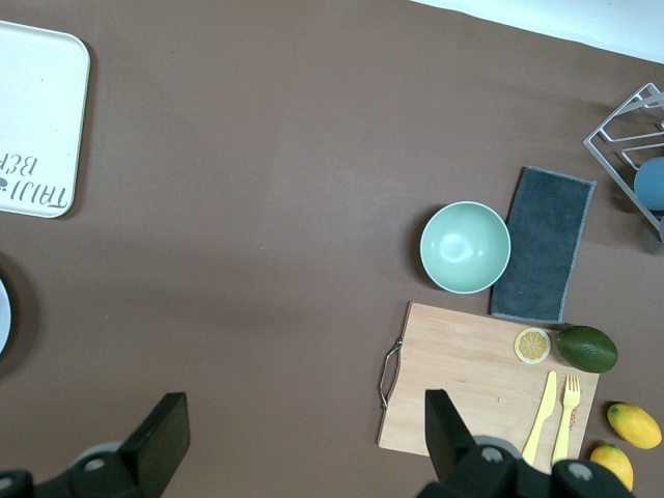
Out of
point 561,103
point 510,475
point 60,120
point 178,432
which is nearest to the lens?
point 510,475

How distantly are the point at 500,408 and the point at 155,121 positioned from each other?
69.3 cm

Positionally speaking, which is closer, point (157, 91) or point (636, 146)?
point (157, 91)

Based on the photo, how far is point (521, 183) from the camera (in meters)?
0.621

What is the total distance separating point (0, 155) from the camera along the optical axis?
58.0 centimetres

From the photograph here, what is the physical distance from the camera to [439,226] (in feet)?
1.983

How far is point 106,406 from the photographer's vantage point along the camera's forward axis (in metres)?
0.612

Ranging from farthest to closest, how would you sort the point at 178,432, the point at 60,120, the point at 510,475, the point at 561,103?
the point at 561,103
the point at 60,120
the point at 178,432
the point at 510,475

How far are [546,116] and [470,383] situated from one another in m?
0.434

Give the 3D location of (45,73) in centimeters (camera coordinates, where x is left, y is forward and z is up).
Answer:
(41.9, 57.6, 25.7)

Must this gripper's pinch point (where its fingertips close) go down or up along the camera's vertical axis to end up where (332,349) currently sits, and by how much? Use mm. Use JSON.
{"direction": "down", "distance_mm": 94}

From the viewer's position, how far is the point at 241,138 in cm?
59.9

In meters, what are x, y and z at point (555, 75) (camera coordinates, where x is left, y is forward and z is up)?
(-0.344, 0.618, 0.273)

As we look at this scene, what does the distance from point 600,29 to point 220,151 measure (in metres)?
0.612

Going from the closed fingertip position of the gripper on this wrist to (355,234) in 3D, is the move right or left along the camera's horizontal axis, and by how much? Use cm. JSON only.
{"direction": "right", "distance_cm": 4.3}

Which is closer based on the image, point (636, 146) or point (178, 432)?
point (178, 432)

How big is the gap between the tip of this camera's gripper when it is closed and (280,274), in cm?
45.7

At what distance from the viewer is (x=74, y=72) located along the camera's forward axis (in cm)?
57.8

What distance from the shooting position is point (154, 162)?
0.595 metres

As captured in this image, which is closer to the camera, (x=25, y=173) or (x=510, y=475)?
(x=510, y=475)

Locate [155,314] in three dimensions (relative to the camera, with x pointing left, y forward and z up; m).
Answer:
(0.273, 0.608, -0.098)

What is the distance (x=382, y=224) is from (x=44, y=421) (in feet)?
1.967

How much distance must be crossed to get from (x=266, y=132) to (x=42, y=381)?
509 millimetres

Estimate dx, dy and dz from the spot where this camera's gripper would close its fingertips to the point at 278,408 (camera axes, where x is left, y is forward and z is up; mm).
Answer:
(77, 463, -187)

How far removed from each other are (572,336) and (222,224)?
549 millimetres

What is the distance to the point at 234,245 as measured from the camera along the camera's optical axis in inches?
23.95

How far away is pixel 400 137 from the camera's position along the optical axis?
612mm
